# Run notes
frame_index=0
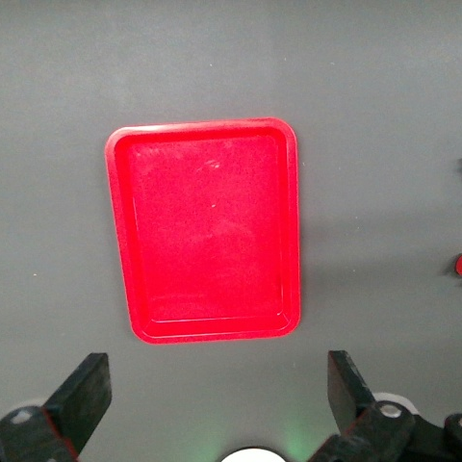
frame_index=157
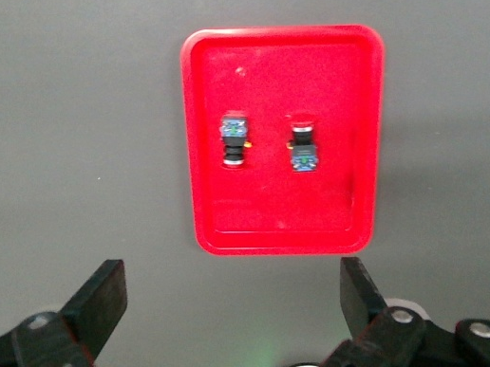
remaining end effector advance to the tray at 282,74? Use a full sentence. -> Measured along the approach axis, the fingertips are short of the tray at 282,74 by 36.4 cm.
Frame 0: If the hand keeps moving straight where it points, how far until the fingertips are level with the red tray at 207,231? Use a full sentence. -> Depth-wise, along the approach, the red tray at 207,231 lies in front of the fingers by 41.2 cm.
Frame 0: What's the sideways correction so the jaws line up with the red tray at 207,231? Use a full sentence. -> For the fingers to line up with the red tray at 207,231, the hand should shift 4.6 cm left.
